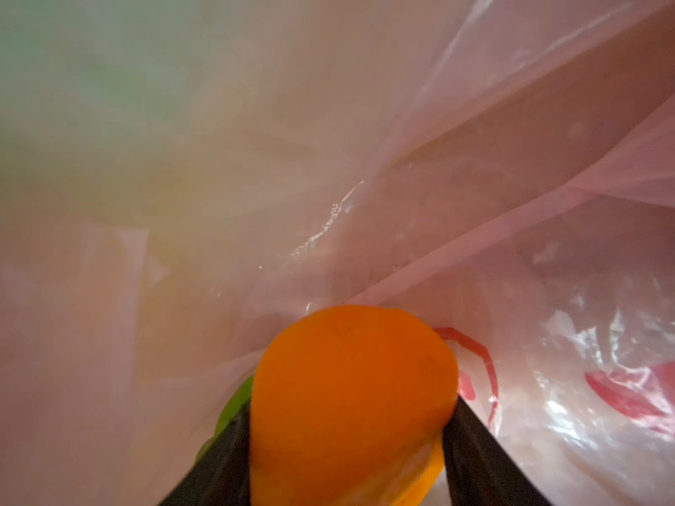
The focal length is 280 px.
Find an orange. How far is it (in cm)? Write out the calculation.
Pixel: (354, 391)
Endpoints: (251, 405), (454, 405)
Size in pixels = 454 − 251 = 203 px
True size ≈ 5.3 cm
Depth = focal length × true size ÷ size in pixels = 280 × 5.3 ÷ 203 = 7.3 cm
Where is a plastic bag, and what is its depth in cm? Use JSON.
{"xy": [500, 167], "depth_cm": 12.0}
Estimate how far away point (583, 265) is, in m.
0.109
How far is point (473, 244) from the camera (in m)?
0.126
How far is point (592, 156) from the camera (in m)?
0.106
